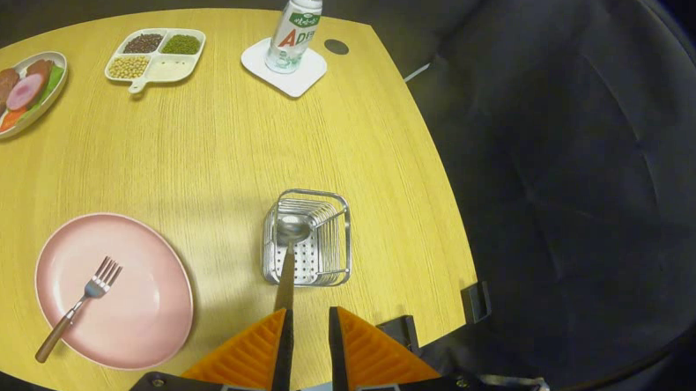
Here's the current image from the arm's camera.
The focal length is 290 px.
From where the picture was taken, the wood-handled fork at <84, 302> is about 0.202 m away.
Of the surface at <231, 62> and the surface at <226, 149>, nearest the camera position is the surface at <226, 149>.
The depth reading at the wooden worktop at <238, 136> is 0.384 m.
